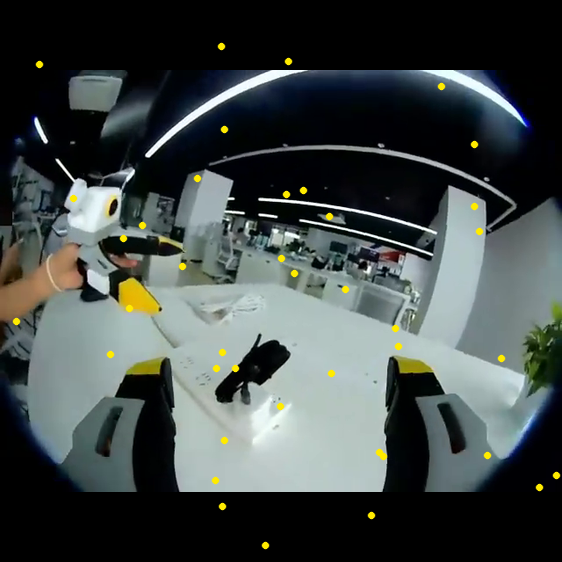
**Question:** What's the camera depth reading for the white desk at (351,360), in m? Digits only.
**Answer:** 0.454

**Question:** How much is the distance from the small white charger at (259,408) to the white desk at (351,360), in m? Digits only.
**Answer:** 0.369

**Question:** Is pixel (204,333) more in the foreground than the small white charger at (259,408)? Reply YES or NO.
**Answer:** NO

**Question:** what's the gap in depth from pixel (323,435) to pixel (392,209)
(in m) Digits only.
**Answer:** 3.287

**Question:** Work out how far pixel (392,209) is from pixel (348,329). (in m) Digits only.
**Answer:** 4.112

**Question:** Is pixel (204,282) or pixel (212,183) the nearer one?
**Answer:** pixel (204,282)

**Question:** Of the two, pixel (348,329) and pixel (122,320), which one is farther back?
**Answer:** pixel (348,329)

